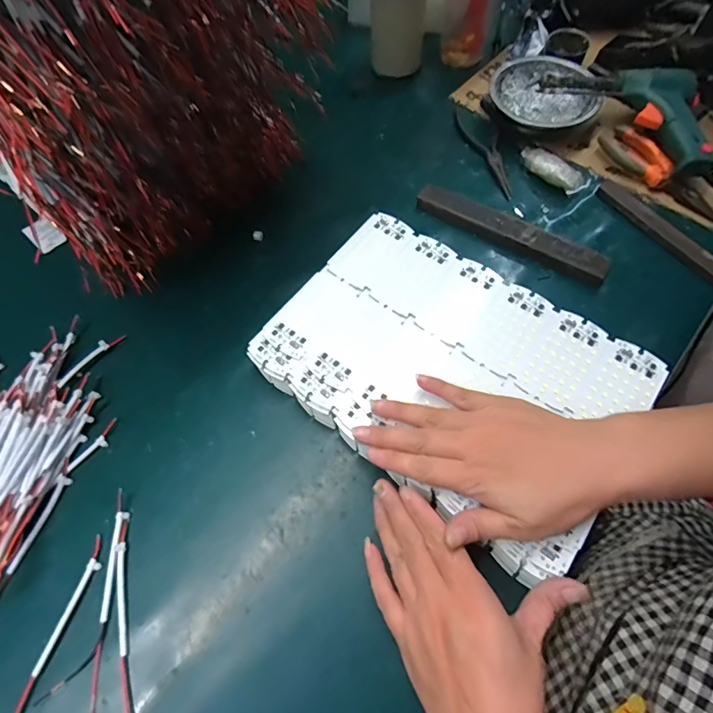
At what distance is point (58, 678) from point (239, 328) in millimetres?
295

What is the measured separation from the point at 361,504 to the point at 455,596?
102 millimetres

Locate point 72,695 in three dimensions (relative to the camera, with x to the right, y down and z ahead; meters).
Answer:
(-0.192, 0.229, 0.298)

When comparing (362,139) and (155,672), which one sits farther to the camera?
(362,139)

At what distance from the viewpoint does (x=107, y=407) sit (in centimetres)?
39.6

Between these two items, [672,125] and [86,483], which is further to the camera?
[672,125]

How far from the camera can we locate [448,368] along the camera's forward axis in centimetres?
37.3

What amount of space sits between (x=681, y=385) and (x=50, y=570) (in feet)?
2.41

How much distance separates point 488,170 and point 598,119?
16.4 centimetres

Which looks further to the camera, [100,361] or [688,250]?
[688,250]

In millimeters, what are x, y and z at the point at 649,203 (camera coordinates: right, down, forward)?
(327, -171, 492)

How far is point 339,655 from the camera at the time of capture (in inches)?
12.20

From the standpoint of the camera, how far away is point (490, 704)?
0.797 feet

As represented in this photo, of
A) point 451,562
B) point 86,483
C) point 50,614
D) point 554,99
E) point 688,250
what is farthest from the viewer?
point 554,99

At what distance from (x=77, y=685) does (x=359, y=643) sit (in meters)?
0.19

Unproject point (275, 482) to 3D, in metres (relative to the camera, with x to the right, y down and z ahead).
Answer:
(-0.067, 0.104, 0.364)

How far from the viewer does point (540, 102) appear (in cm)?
54.7

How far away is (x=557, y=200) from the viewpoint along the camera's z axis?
511 millimetres

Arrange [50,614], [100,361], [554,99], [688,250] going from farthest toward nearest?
1. [554,99]
2. [688,250]
3. [100,361]
4. [50,614]

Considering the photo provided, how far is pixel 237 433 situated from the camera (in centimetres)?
38.5

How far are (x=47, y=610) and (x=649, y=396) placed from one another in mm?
489

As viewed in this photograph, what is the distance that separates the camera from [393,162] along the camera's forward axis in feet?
1.75

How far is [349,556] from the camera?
0.33 m
